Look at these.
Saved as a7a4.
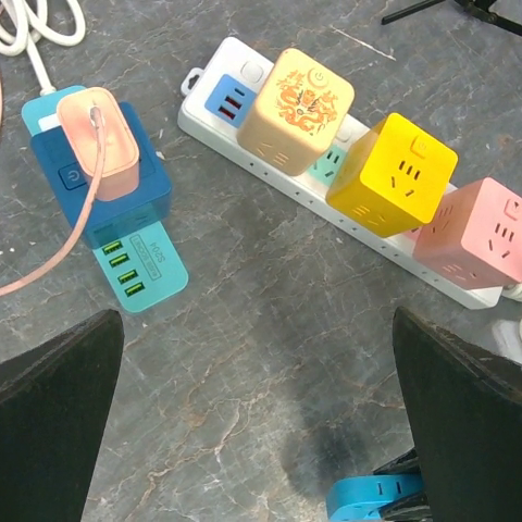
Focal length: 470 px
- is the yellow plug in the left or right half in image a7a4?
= right
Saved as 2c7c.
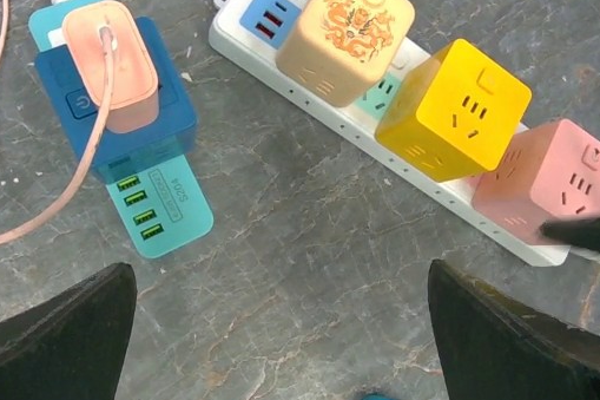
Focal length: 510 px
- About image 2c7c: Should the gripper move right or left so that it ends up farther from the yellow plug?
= left
